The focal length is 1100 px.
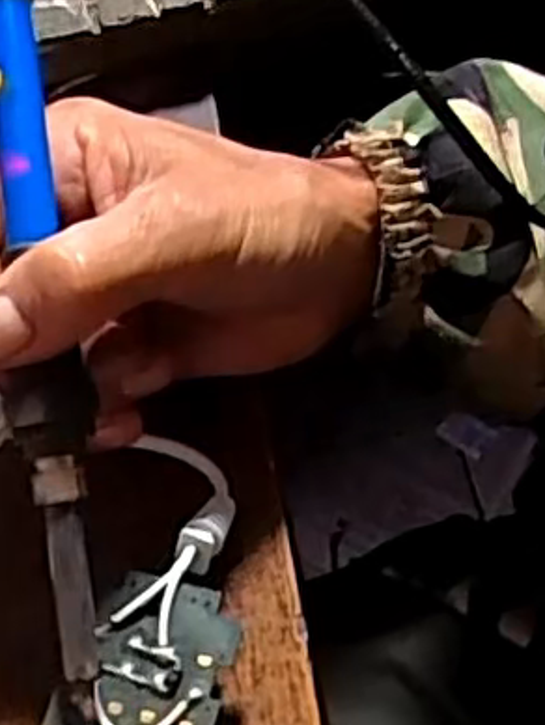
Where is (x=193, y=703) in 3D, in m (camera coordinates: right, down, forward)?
(-0.019, 0.084, 0.280)

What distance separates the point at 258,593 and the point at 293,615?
0.012 m

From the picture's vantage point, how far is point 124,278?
262mm

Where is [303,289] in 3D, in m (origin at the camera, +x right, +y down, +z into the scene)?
(0.009, -0.021, 0.309)

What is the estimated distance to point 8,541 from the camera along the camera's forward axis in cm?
33.1

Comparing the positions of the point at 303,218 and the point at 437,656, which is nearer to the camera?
the point at 303,218

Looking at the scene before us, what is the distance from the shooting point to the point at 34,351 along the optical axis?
10.51 inches

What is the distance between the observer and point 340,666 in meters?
0.614

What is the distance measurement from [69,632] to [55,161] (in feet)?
0.393

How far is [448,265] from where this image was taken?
1.051 feet

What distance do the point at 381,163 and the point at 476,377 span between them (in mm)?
73

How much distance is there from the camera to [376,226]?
313 mm

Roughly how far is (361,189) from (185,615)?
0.126 metres

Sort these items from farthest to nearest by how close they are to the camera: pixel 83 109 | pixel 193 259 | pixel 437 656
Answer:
1. pixel 437 656
2. pixel 83 109
3. pixel 193 259

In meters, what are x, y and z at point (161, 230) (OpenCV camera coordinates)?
(-0.027, -0.032, 0.268)

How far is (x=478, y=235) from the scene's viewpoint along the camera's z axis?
0.319m

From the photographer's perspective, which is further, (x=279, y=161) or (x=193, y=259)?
(x=279, y=161)

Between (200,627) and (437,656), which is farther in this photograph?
(437,656)

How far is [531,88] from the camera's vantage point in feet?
1.135

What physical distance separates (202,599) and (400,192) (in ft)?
0.410

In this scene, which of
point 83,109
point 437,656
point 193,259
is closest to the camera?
point 193,259

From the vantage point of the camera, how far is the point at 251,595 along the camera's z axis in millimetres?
313

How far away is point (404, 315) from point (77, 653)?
13.4 centimetres
